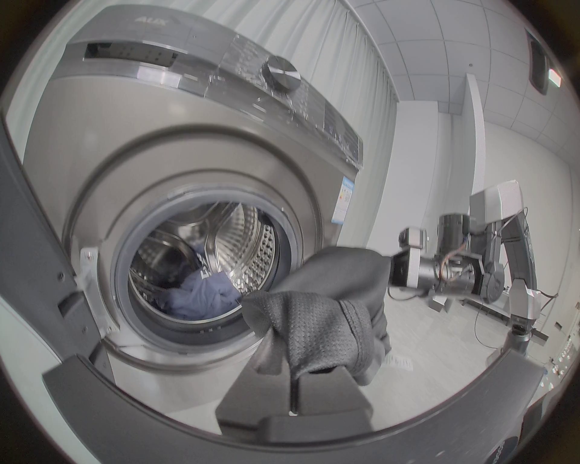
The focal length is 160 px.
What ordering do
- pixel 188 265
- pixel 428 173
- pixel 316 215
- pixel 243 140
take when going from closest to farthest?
pixel 243 140 < pixel 316 215 < pixel 188 265 < pixel 428 173

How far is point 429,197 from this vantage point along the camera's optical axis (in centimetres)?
171.8

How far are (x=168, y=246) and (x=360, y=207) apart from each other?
6.060ft

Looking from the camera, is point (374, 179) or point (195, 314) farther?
point (374, 179)

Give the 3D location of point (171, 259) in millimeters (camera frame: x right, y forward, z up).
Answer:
(-384, 430, -90)

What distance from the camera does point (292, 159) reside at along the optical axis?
0.765 ft

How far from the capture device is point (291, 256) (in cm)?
31.3

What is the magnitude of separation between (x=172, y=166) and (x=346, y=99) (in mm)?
1537

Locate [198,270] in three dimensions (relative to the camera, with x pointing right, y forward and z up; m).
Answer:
(-0.296, 0.453, -0.126)

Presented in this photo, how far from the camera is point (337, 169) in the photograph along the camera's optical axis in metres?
0.313

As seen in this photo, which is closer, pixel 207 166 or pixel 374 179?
pixel 207 166

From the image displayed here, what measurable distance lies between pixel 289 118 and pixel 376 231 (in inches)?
95.26

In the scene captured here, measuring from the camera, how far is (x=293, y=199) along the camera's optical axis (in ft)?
0.896

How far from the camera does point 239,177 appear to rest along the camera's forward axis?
0.199 meters

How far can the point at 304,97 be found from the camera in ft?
0.663

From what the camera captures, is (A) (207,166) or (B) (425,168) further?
(B) (425,168)

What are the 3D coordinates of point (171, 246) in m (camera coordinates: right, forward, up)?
(-0.357, 0.400, -0.045)

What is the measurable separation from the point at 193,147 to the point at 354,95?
5.439 feet

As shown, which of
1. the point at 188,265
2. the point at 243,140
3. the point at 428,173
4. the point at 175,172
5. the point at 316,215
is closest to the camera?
the point at 175,172

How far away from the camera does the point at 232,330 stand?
0.300 m

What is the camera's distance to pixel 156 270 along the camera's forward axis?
0.400 m

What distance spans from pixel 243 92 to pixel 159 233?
421 mm

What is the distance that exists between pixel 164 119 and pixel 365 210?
6.906 ft
